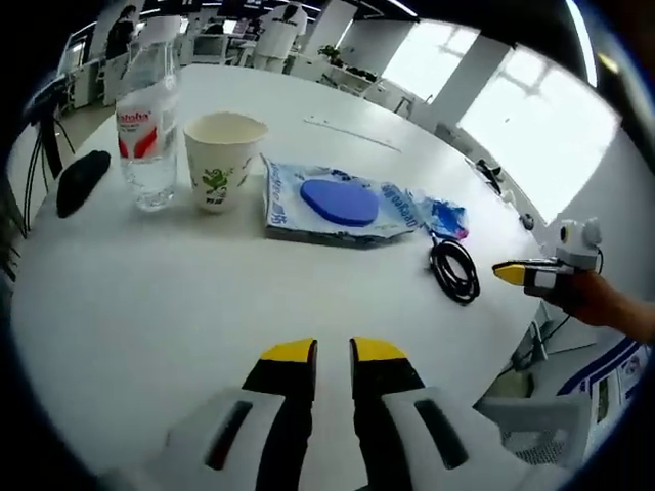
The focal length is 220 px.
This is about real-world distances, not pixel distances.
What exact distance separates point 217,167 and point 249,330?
0.417ft

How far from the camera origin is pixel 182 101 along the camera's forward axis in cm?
29.7

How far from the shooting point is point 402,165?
47.6cm

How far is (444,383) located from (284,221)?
23.9cm

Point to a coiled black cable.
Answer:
[455,271]

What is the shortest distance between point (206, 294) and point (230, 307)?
2.2 centimetres

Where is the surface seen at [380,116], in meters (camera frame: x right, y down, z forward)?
(0.189, -0.530, 0.769)

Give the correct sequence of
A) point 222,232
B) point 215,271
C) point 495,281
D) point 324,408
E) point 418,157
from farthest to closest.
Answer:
point 418,157
point 495,281
point 222,232
point 215,271
point 324,408

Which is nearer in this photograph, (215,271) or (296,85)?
(215,271)

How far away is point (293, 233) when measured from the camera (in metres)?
0.214

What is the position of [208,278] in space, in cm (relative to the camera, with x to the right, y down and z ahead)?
(-10.1, 2.8, 14.9)

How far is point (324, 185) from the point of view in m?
0.265

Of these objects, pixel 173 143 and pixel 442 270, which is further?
pixel 442 270

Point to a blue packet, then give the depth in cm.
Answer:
(442, 217), 37.0 cm

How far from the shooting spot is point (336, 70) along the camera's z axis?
253.6cm

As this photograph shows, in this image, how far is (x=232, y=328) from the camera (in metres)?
0.136

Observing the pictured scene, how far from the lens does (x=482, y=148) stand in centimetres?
199.1

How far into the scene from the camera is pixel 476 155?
2.083m

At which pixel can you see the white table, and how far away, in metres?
(154, 307), 0.114 metres

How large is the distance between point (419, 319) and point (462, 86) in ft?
11.082
